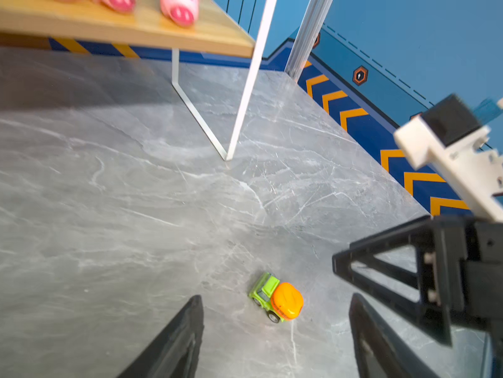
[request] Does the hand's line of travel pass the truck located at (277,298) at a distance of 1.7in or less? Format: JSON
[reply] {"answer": false}
